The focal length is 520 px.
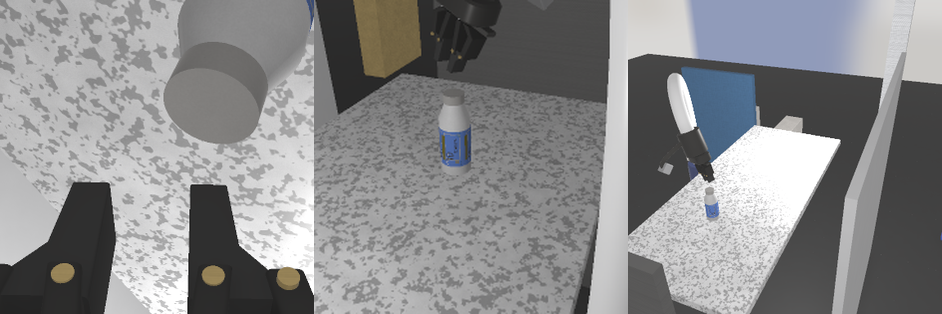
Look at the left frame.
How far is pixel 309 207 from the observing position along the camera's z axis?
14.27 inches

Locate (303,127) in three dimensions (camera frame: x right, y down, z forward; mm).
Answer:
(89, -18, 311)

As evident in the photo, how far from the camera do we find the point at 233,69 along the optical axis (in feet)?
0.481

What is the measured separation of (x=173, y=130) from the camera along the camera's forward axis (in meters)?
0.353

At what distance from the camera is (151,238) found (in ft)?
1.535

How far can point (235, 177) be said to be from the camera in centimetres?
36.7

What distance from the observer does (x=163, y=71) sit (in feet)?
1.043

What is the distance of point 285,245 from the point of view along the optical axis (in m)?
0.407

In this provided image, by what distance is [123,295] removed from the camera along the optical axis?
2.974 ft

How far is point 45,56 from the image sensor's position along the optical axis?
0.344 metres
